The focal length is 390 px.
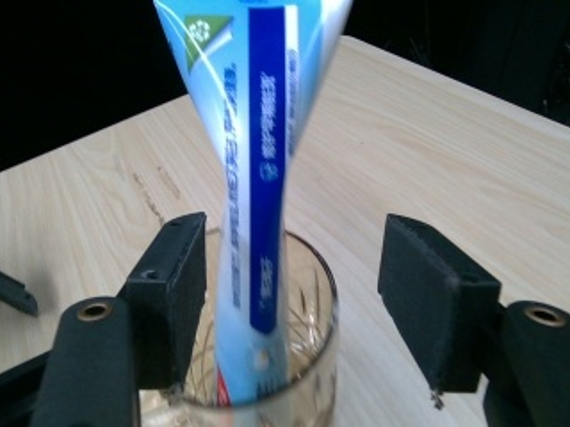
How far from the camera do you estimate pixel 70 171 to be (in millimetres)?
385

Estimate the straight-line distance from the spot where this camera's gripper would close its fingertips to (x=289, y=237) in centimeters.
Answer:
5.1

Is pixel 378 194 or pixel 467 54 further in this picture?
pixel 467 54

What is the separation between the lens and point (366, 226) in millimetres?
294

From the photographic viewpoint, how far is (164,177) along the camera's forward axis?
0.361 m

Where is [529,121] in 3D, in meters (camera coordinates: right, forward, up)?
(0.216, 0.358, 0.081)

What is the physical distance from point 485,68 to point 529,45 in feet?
0.439

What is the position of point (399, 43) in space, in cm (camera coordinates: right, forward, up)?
(36.2, 125.4, 54.0)

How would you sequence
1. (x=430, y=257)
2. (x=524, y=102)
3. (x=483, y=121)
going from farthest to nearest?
(x=524, y=102)
(x=483, y=121)
(x=430, y=257)

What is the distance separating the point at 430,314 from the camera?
3.16 inches

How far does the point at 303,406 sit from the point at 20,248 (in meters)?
0.300

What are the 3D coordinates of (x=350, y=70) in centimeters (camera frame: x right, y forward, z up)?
(7.5, 46.0, 16.8)

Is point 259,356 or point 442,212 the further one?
point 442,212

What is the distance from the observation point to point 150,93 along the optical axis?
1.887ft

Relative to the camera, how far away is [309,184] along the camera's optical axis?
0.334m

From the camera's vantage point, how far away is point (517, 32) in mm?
1084

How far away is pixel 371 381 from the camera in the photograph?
0.218m

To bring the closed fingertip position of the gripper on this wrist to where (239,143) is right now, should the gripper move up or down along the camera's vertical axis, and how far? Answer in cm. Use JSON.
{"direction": "up", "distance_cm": 2.7}

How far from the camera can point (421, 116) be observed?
38.1 centimetres

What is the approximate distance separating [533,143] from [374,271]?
190 mm

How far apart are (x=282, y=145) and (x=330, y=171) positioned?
0.769 feet

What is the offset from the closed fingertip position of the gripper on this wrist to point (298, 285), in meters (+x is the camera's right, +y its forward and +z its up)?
(0.005, 0.059, -0.025)

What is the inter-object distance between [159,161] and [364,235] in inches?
8.51

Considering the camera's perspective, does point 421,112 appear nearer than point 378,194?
No

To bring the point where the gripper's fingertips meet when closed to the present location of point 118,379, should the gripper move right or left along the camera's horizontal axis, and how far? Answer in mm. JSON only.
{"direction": "left", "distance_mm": 22}

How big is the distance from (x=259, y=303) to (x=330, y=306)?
31mm

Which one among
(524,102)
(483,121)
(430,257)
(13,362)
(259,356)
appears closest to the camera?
(430,257)
